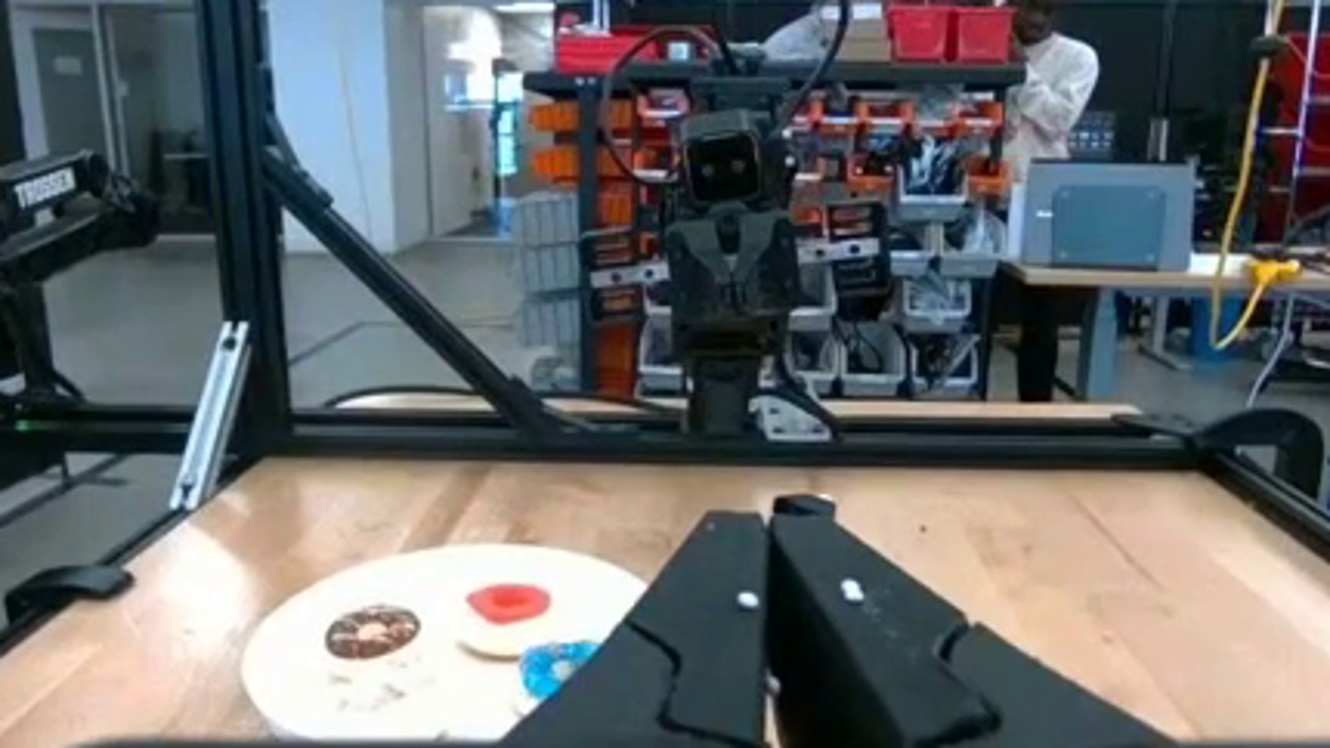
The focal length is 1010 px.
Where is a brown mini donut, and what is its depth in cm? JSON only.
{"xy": [372, 632], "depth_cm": 47.9}
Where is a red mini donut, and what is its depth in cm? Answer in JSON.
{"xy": [511, 604], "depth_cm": 49.7}
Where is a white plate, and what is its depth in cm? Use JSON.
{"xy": [428, 693], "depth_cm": 44.4}
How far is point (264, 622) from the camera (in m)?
0.478
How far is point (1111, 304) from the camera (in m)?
2.316
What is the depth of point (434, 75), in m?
4.879
